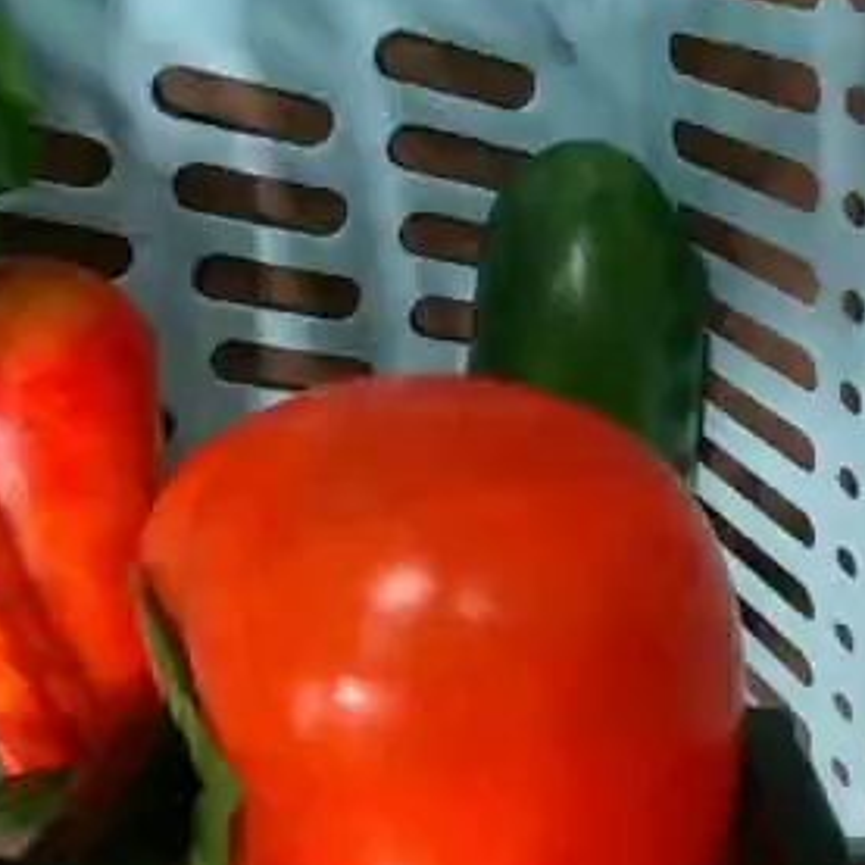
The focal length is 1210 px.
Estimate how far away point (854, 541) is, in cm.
21.3
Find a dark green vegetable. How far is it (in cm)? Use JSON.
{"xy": [591, 285], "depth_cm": 21.9}
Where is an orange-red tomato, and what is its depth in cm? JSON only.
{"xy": [454, 719], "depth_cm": 11.3}
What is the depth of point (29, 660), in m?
0.205
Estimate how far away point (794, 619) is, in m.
0.239
